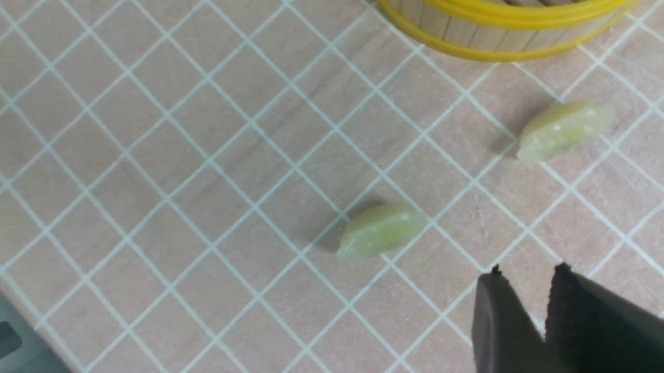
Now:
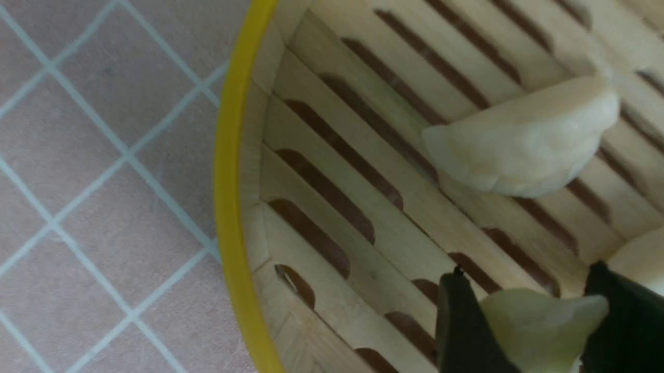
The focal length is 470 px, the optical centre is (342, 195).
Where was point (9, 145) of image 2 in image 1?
out of view
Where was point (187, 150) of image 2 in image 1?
out of view
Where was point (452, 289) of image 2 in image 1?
on the gripper
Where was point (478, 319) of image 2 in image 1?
on the gripper
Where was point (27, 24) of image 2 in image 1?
out of view
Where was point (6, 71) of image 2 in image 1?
out of view
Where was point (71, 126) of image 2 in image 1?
out of view
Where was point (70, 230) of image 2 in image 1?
out of view
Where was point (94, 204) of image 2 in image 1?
out of view
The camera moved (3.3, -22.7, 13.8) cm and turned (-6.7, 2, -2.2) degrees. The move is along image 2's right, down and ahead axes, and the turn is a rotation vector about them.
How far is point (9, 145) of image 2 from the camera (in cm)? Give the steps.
In image 1: out of view, so can't triangulate
Estimated depth ~ 20.1 cm
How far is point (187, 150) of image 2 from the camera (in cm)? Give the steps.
In image 1: out of view, so can't triangulate
Estimated depth ~ 19.5 cm
